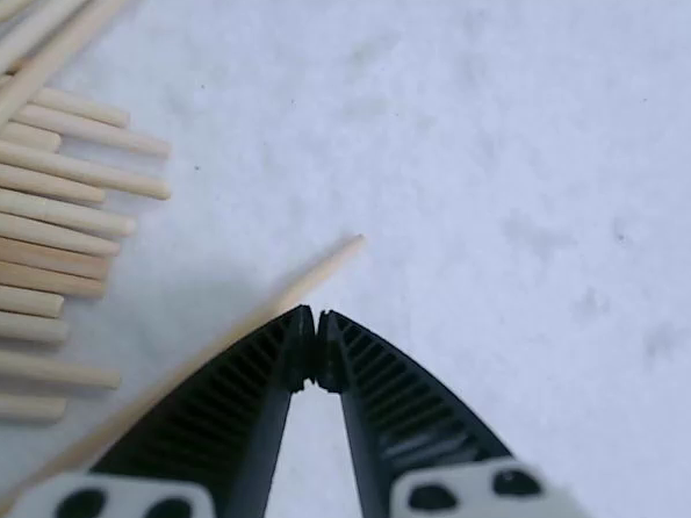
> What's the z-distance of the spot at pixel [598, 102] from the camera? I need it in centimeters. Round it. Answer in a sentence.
The z-distance from the camera to the spot at pixel [598, 102] is 18 centimeters.
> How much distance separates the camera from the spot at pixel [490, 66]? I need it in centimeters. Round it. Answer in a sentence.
The distance between the lens and the spot at pixel [490, 66] is 17 centimeters.
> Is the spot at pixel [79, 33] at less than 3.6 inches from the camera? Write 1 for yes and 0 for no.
0
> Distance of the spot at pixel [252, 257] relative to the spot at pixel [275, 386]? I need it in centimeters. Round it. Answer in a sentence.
A straight line from the spot at pixel [275, 386] to the spot at pixel [252, 257] would be 5 centimeters long.
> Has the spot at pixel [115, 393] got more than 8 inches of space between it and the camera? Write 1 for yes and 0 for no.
0
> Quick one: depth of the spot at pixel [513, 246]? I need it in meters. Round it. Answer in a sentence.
Looking through the camera, the spot at pixel [513, 246] is about 0.17 meters away.
